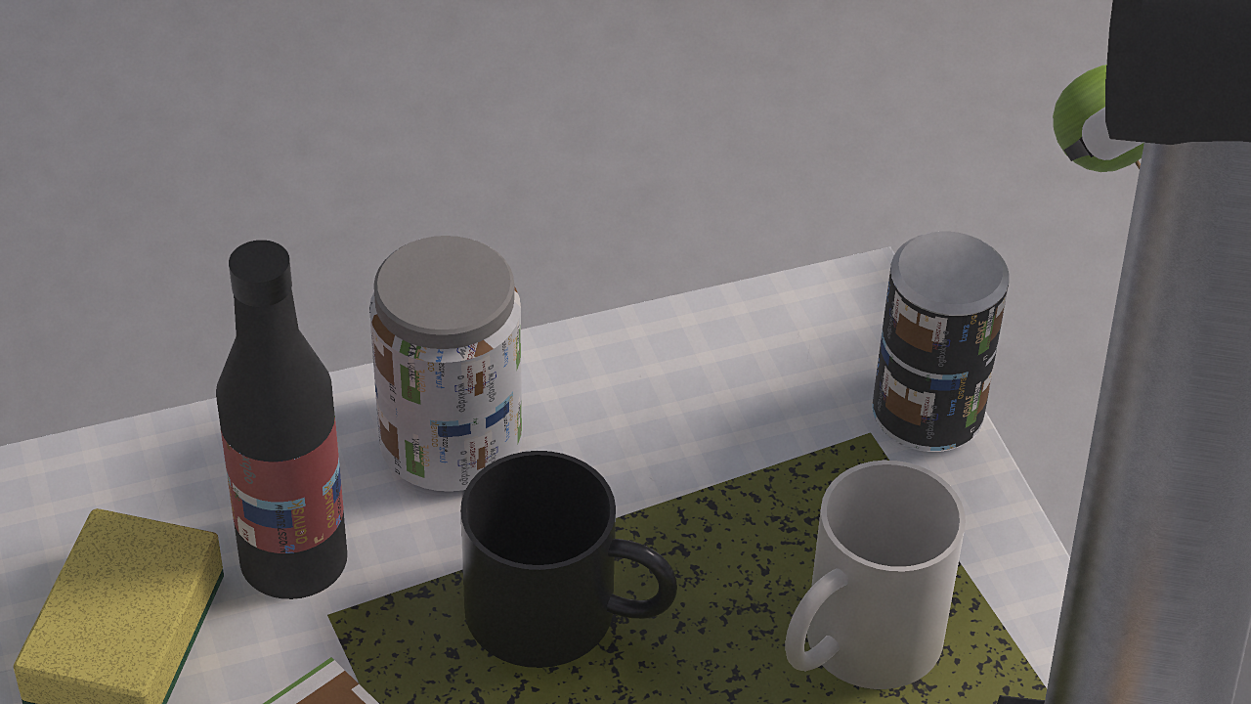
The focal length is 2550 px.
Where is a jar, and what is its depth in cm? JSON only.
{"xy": [446, 361], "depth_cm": 137.3}
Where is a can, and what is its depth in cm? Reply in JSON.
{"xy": [939, 340], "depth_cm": 141.4}
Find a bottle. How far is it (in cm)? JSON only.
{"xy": [279, 436], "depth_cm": 130.6}
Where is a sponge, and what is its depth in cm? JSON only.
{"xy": [120, 613], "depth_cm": 134.8}
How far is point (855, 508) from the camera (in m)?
1.366
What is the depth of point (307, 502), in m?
1.349
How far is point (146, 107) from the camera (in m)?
2.676
